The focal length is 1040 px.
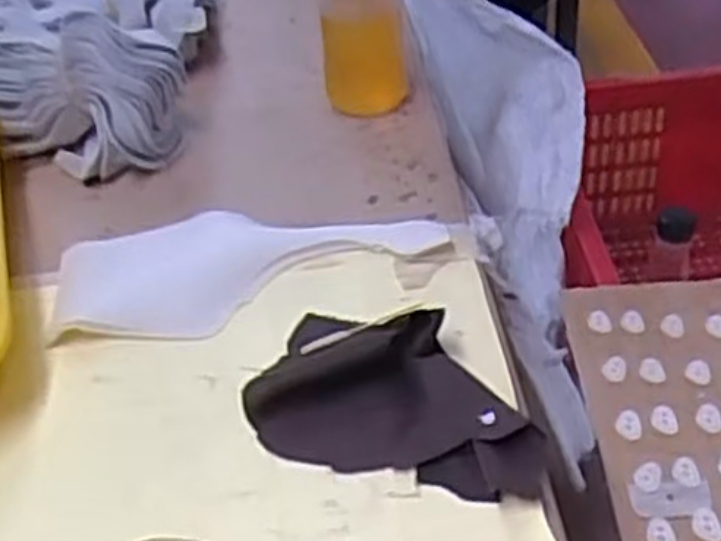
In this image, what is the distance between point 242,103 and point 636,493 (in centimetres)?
35.7

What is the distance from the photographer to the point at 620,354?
29.82 inches

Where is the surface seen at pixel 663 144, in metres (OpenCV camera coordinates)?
(0.332, -0.138, 1.127)

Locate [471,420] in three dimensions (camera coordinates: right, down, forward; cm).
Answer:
(4.6, 6.3, 42.9)

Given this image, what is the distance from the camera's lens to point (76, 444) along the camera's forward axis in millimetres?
451

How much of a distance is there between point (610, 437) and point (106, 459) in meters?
0.380

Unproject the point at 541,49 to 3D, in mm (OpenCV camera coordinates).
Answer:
(153, -185, 877)

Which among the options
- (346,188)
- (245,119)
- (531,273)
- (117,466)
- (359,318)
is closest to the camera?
(117,466)

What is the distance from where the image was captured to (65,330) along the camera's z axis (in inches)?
19.59

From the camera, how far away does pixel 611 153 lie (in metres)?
1.141

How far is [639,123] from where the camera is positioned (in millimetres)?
1122

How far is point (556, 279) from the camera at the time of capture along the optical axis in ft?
2.802

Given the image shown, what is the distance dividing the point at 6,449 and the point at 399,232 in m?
0.219

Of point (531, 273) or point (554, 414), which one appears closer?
point (554, 414)

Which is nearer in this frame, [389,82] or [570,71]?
[389,82]

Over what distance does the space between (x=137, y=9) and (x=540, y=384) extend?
1.172 ft

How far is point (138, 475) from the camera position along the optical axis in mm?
433

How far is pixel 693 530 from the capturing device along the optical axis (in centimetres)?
62.9

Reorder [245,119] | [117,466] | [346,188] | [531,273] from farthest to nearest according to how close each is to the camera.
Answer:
[531,273]
[245,119]
[346,188]
[117,466]

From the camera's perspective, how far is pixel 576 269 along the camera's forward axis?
47.40 inches

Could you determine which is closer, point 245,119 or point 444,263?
point 444,263

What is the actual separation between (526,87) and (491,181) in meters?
0.090

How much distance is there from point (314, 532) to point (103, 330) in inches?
6.23
